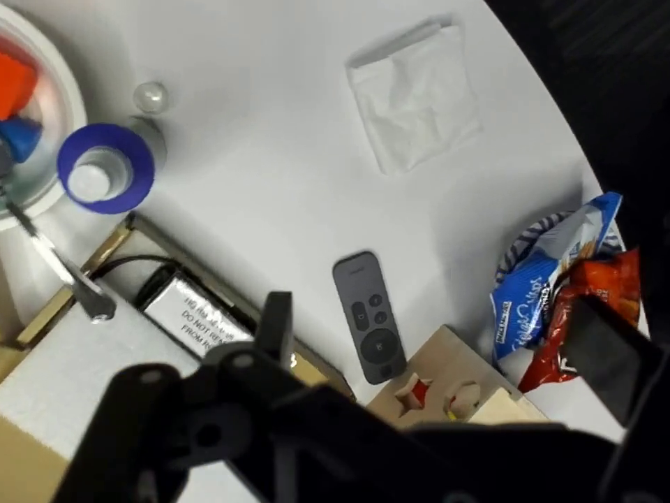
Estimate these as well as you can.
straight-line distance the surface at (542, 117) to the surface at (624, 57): 40.7 in
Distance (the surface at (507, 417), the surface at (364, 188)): 9.1 in
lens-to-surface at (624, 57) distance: 51.7 in
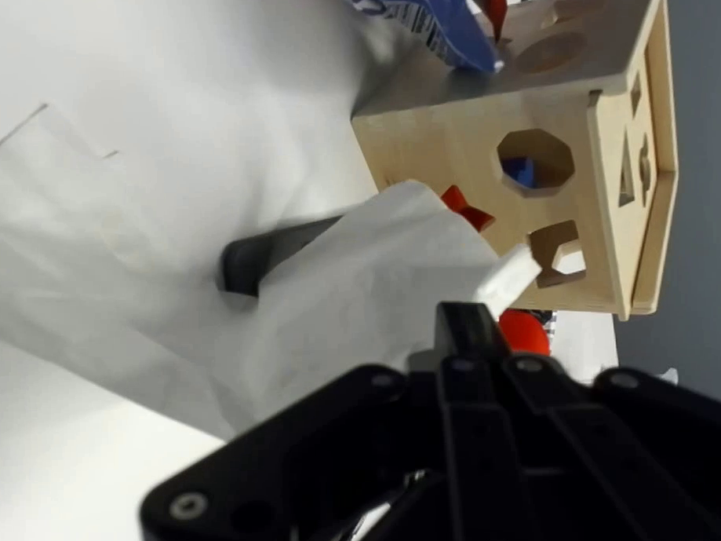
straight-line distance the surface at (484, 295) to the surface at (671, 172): 10.6 in
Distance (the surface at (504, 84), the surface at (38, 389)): 9.2 in
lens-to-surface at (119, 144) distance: 7.9 in
